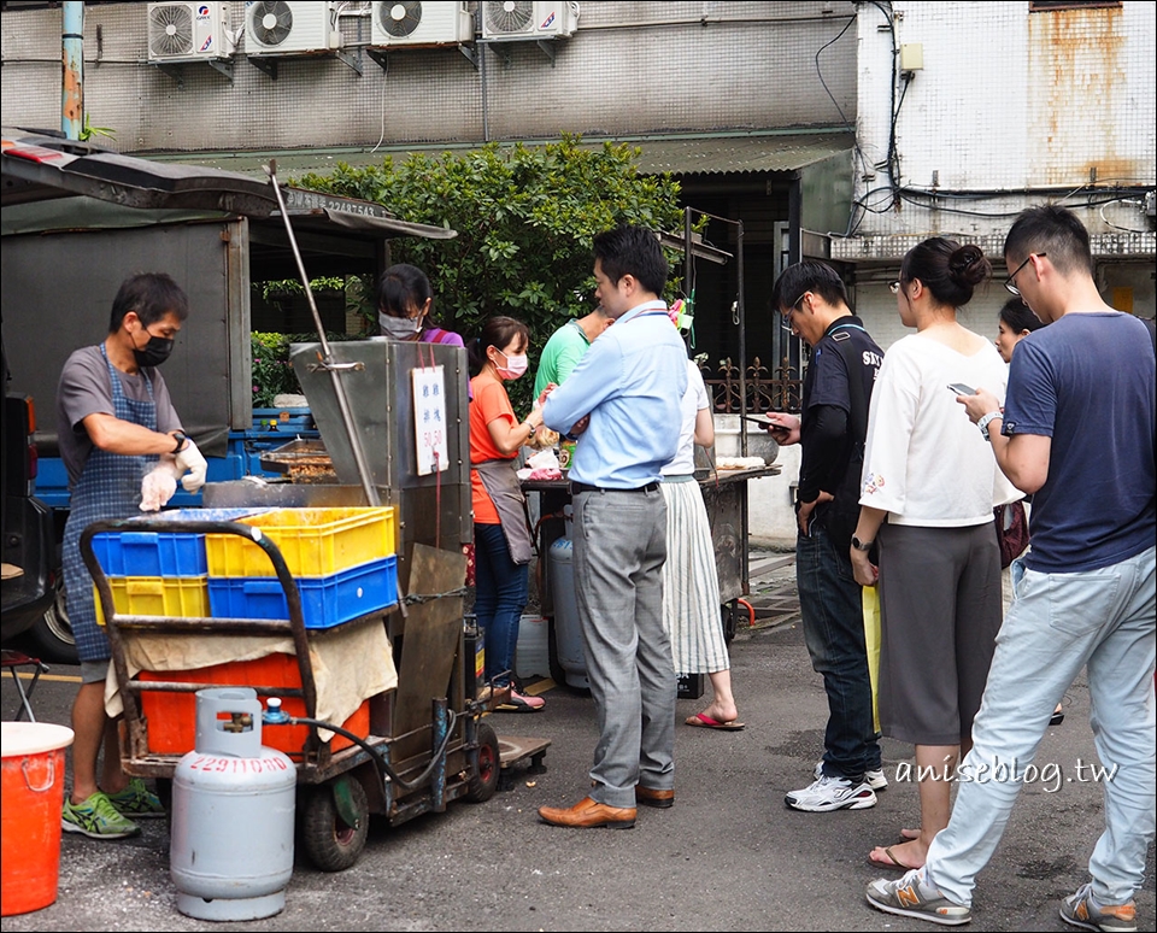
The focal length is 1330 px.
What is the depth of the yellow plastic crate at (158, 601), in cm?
425.0
